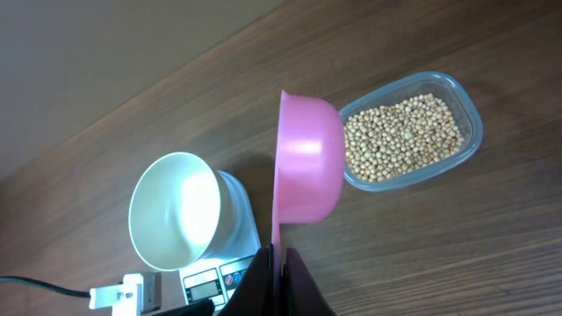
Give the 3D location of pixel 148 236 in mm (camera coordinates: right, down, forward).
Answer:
(-199, 122, 438)

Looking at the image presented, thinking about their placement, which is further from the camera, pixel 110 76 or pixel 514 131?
pixel 110 76

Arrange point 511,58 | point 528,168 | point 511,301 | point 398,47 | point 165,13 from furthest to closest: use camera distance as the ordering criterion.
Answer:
1. point 165,13
2. point 398,47
3. point 511,58
4. point 528,168
5. point 511,301

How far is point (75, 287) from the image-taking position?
1.937ft

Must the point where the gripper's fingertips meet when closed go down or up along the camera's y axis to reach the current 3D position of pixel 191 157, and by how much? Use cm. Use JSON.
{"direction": "up", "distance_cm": 3.5}

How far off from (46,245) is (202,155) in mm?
472

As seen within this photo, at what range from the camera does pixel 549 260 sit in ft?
1.005

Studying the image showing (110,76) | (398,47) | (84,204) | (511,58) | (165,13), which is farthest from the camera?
(84,204)

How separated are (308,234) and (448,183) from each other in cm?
19.9

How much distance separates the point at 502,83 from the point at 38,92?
80.8 cm

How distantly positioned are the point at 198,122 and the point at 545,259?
21.48 inches

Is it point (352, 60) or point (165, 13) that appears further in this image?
point (165, 13)

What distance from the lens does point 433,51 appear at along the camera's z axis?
410 mm

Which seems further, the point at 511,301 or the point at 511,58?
the point at 511,58

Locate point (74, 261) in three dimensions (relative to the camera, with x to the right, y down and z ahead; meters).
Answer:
(-0.442, 0.224, 0.611)

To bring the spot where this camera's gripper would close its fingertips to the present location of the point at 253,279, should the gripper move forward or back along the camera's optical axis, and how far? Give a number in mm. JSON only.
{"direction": "back", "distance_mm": 25}

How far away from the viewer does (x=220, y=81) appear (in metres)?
0.563

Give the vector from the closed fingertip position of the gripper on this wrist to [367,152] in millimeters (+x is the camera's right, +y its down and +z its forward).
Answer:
(110, -41, 255)

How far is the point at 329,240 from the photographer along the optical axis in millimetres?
405

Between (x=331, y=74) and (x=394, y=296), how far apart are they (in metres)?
0.337

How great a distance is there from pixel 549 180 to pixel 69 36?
0.728m

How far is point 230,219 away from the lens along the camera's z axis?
0.403m

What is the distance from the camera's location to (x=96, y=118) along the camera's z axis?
0.695m

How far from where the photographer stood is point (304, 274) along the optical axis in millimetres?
73

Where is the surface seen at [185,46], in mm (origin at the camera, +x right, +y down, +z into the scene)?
(-188, -225, 576)

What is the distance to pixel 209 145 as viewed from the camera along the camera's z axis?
0.535 m

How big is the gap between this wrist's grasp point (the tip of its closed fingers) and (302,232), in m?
0.339
